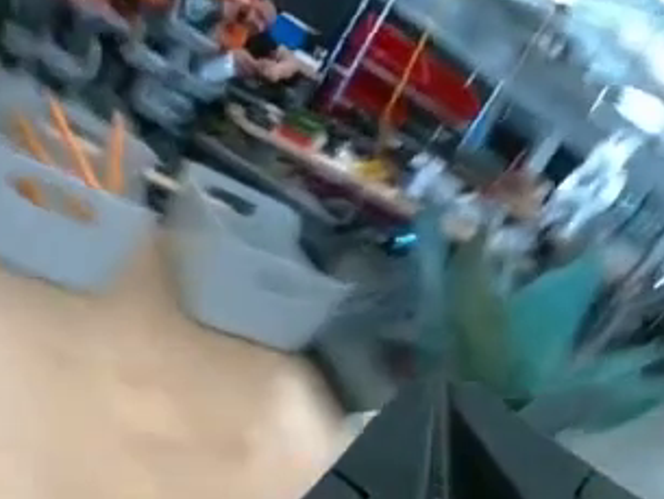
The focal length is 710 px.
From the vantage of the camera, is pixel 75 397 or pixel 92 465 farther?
pixel 75 397

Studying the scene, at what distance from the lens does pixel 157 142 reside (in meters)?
2.31

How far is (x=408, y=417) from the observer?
0.09m

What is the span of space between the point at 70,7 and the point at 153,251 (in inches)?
69.04

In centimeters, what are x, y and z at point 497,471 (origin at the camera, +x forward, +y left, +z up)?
(7.3, -1.8, -2.4)

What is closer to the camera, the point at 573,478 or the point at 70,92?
the point at 573,478

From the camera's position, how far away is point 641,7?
11.491ft

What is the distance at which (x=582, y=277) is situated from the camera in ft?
1.43

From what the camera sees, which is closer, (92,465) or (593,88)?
(92,465)

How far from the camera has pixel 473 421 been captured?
8.7 cm

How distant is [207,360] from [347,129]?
239.7cm

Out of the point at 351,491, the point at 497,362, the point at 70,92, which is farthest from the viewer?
the point at 70,92

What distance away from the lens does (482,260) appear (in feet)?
1.17

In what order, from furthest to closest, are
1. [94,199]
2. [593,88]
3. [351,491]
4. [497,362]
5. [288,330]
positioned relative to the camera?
[593,88], [288,330], [94,199], [497,362], [351,491]

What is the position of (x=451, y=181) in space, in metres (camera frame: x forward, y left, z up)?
(3.451, -0.592, 0.326)

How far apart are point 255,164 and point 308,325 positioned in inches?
66.56

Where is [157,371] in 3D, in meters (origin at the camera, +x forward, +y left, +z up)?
(0.487, 0.119, -0.084)

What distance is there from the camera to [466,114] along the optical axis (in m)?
3.95

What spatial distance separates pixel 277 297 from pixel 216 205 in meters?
0.18

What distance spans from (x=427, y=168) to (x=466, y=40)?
3.706ft

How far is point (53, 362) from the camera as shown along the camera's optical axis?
431mm

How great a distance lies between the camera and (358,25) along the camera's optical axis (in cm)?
418.4

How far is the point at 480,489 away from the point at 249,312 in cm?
52.4
